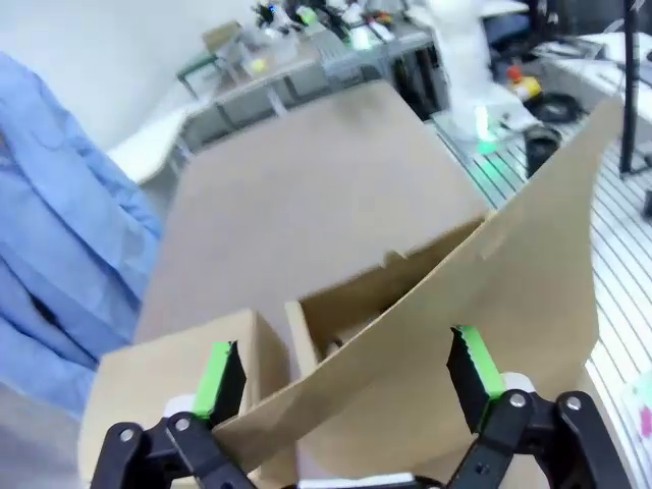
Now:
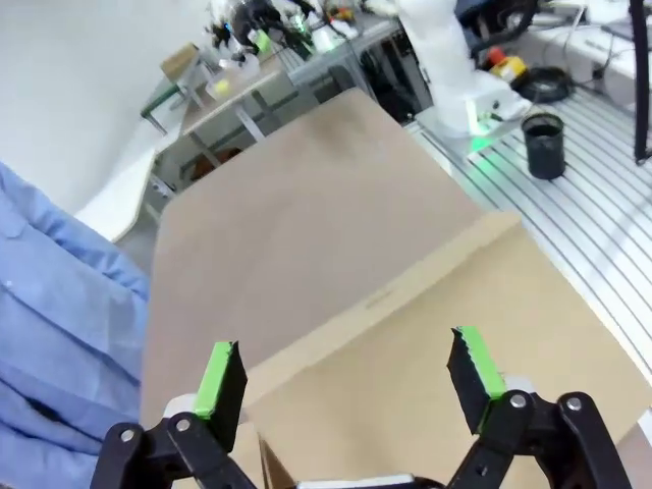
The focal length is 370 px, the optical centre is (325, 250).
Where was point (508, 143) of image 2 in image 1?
[512, 151]
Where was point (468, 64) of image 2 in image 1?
[485, 73]
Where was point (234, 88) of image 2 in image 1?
[270, 67]
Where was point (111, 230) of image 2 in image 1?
[136, 172]
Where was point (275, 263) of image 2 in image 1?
[285, 212]
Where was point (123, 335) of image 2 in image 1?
[133, 258]
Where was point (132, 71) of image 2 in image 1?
[173, 38]
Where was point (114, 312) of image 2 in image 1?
[127, 237]
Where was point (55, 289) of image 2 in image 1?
[80, 203]
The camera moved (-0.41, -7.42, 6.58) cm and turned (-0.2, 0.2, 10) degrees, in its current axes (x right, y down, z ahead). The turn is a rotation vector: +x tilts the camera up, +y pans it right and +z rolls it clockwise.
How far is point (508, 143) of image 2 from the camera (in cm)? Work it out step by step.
Match in image 1: (512, 151)
Lens distortion: too large to triangulate
Depth: about 68.5 cm
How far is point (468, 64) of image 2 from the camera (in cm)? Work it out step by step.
Match in image 1: (485, 73)
Lens distortion: too large to triangulate
Depth: about 64.4 cm
